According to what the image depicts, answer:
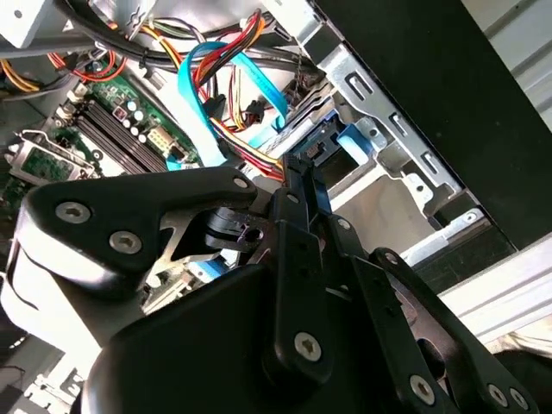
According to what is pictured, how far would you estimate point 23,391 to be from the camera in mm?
307

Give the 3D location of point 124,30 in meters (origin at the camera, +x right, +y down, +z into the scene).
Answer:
(-0.105, -0.122, 0.236)

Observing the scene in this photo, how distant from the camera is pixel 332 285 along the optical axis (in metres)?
0.10

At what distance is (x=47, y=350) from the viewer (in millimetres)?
337

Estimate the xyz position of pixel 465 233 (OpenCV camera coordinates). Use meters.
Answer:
(0.088, 0.013, 0.156)

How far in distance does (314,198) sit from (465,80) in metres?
0.07

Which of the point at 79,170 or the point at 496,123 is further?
the point at 79,170

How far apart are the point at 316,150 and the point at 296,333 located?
11.1 centimetres

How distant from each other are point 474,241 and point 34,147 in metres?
0.36

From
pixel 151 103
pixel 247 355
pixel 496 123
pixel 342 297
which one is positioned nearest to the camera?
pixel 247 355

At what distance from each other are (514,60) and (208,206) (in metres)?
0.29

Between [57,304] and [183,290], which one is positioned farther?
[183,290]

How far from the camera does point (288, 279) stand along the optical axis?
0.260 feet

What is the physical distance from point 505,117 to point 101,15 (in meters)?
0.26

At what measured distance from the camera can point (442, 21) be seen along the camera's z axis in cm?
11.5

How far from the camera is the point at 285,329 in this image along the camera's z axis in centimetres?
6.6

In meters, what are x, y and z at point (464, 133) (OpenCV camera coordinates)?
(0.073, -0.028, 0.131)

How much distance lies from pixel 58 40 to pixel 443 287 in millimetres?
283

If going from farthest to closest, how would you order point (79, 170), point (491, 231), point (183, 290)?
1. point (183, 290)
2. point (79, 170)
3. point (491, 231)

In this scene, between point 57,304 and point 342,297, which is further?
point 342,297

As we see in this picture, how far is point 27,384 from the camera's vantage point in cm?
31.0

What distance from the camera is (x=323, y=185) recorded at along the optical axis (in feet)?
0.48

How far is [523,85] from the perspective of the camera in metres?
0.28
